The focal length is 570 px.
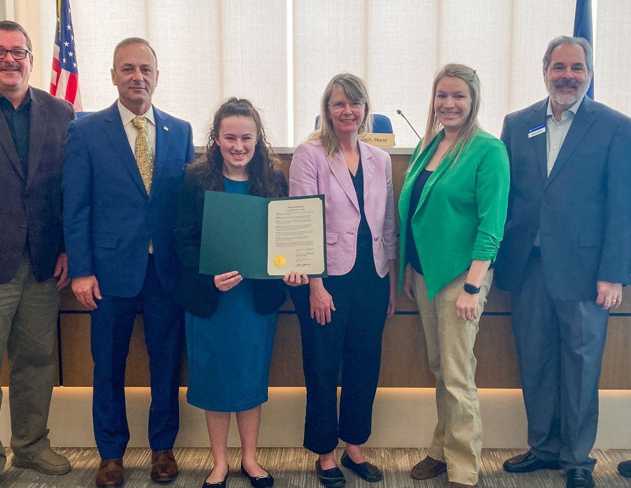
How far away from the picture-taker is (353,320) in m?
2.08

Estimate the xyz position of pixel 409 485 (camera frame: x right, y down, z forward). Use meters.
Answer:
(0.36, 0.93, 2.17)

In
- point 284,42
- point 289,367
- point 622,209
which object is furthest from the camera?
point 284,42

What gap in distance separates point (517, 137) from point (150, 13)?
331cm

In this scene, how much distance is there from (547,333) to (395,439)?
0.85m

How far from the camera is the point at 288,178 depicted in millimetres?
2383

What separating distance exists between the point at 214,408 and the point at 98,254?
27.4 inches

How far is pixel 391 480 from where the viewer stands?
87.1 inches

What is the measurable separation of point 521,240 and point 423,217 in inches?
16.3

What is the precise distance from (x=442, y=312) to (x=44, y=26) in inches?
157

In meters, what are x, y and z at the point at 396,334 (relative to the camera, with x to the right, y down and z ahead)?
(0.35, 0.40, 2.47)

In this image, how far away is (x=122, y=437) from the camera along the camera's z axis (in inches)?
88.7

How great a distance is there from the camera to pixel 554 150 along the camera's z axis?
2.06 meters

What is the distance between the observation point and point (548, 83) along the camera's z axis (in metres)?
2.07

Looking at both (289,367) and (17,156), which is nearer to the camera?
(17,156)

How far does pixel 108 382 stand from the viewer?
2.17 metres

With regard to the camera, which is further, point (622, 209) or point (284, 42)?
point (284, 42)

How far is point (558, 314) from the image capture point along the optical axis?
6.91 ft

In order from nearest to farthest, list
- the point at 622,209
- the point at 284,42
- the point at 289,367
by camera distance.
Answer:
the point at 622,209
the point at 289,367
the point at 284,42

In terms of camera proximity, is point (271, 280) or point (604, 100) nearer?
point (271, 280)

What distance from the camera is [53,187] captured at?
7.14 feet

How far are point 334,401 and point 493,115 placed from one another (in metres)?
3.14

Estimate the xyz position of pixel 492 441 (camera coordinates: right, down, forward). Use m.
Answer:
(0.80, 0.89, 2.51)
